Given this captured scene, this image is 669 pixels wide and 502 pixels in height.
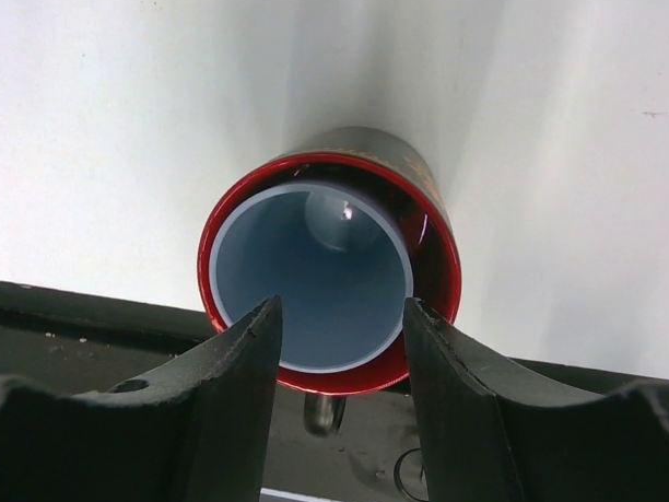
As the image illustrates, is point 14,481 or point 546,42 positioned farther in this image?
point 546,42

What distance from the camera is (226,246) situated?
165 millimetres

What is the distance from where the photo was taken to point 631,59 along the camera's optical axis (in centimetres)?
20.7

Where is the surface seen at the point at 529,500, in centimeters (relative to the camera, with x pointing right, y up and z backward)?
(2.6, -3.3, -5.5)

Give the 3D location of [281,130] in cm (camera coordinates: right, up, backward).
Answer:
(-3.1, 7.0, -25.1)

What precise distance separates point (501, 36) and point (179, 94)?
0.181 meters

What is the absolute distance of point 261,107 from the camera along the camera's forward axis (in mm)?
249

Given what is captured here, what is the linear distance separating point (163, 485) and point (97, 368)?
33.3 cm

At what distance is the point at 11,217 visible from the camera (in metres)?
0.309

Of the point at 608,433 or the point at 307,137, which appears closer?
the point at 608,433

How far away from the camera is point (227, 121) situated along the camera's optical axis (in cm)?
25.5

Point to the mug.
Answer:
(438,249)

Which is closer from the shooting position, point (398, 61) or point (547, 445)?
point (547, 445)

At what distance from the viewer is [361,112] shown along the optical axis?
0.239 metres

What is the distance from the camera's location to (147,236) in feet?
0.964

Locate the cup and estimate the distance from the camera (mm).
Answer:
(309, 277), 222 mm

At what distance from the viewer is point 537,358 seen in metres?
0.273

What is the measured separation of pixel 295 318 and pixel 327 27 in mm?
154

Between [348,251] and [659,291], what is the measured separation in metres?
0.185
